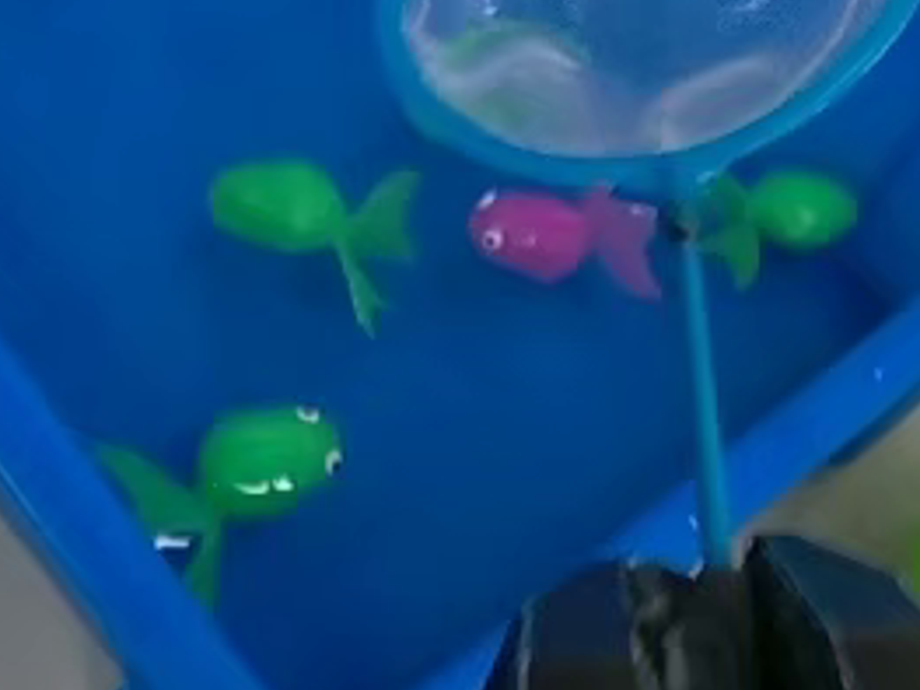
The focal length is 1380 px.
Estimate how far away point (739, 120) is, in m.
0.172
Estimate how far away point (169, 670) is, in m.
0.181
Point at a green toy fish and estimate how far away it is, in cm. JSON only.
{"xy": [795, 208], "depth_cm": 27.3}
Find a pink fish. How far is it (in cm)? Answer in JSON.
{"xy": [529, 232], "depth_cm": 25.2}
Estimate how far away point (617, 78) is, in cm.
18.6
